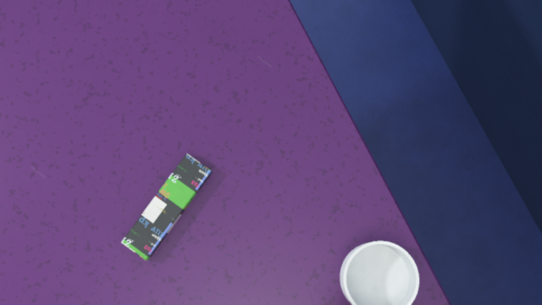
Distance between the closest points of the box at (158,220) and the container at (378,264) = 141 millimetres
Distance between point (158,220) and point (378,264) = 197 millimetres
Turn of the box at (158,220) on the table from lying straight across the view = 55°
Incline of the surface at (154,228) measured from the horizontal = 0°
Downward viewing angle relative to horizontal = 81°
